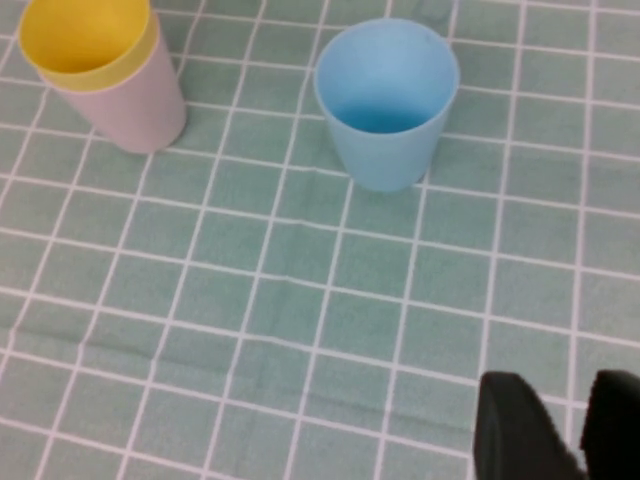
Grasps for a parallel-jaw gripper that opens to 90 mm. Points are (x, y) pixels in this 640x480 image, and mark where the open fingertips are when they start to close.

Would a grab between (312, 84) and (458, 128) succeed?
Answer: Yes

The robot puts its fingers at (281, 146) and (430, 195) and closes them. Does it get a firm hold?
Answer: No

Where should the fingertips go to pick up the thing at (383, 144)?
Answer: [[308, 104], [464, 103]]

